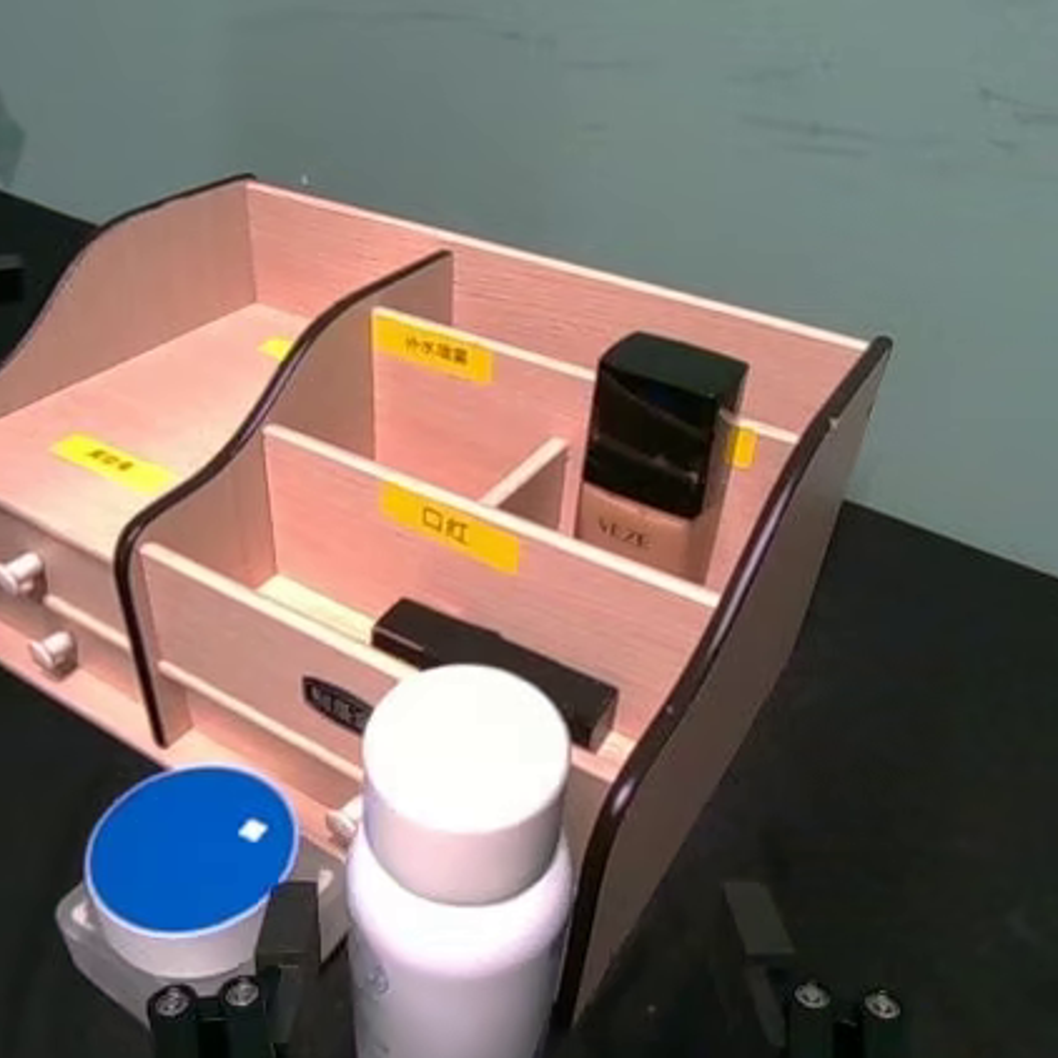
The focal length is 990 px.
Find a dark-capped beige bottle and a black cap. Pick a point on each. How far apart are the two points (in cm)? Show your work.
Dark-capped beige bottle: pixel (660, 450), depth ≈ 27.7 cm
Black cap: pixel (665, 389), depth ≈ 26.6 cm
Offset in the image plane ≈ 1.5 cm
Depth offset = 27.7 - 26.6 = 1.1 cm
Straight-line distance = √(offset in the image plane² + depth offset²) = √(1.5² + 1.1²) = 1.9 cm
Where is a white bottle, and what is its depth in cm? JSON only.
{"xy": [460, 871], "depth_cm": 16.0}
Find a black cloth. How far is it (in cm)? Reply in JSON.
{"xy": [999, 790], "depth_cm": 34.8}
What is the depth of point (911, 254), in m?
0.433
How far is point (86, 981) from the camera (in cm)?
28.0
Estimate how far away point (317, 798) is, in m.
0.323
